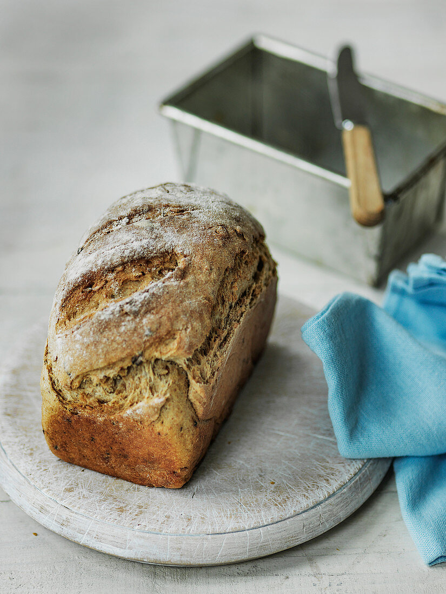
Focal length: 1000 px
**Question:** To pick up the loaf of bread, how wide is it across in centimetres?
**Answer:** 13.2 cm.

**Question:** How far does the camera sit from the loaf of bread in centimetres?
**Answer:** 60.6 cm.

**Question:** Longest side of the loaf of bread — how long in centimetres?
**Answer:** 19.0 cm.

